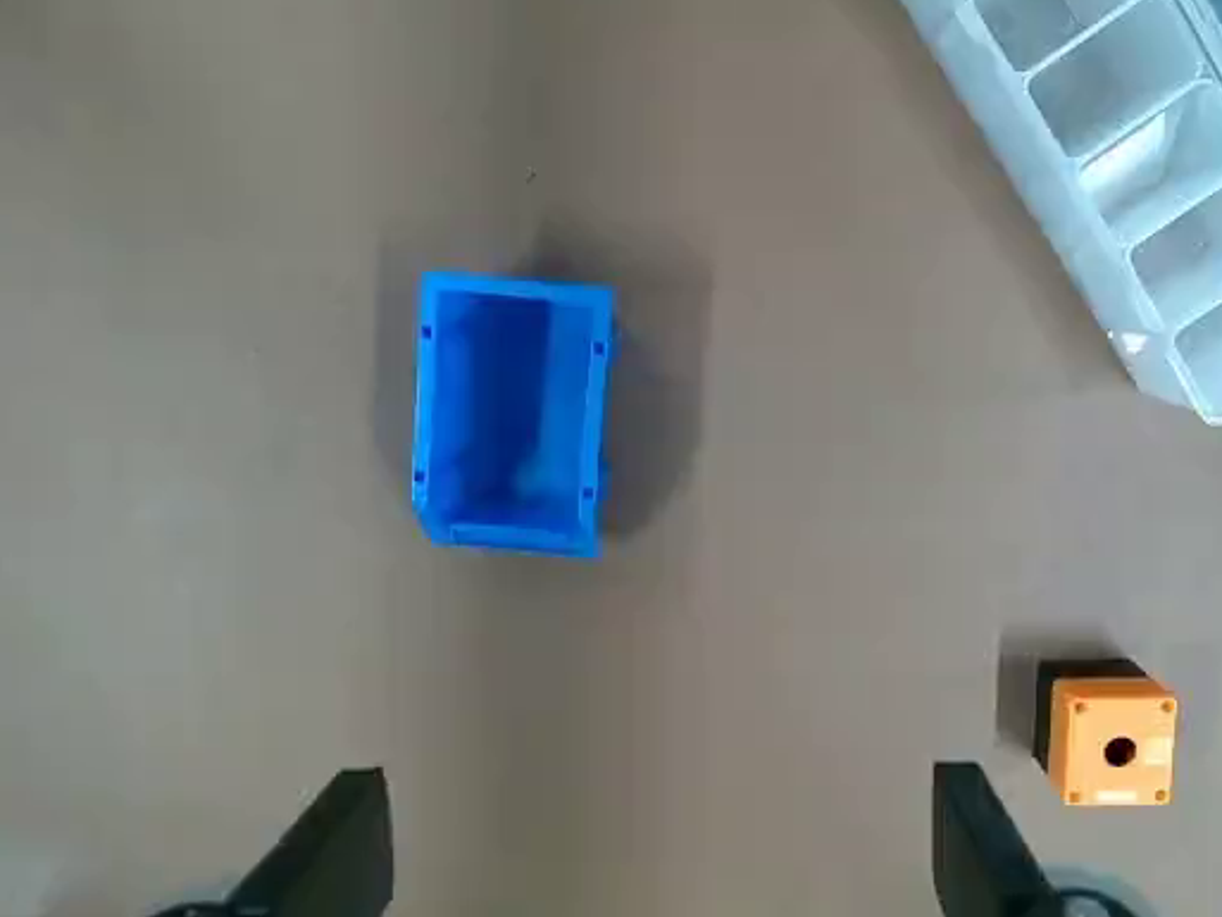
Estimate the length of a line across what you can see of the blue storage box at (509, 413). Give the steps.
Physical span ~ 11.0 cm
Edge pixels: (419, 407), (602, 420)
Span in pixels = sqrt((602 - 419)**2 + (420 - 407)**2) = 183 px
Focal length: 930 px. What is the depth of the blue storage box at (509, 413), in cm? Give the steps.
Depth = focal length * physical span / span in pixels = 930 * 11.0 / 183 = 55.9 cm
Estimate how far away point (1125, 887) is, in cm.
68.9
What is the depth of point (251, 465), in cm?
63.9
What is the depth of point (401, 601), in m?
0.655
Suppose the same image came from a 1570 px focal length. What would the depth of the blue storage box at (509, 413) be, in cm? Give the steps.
Depth = focal length * physical span / span in pixels = 1570 * 11.0 / 183 = 94.4 cm
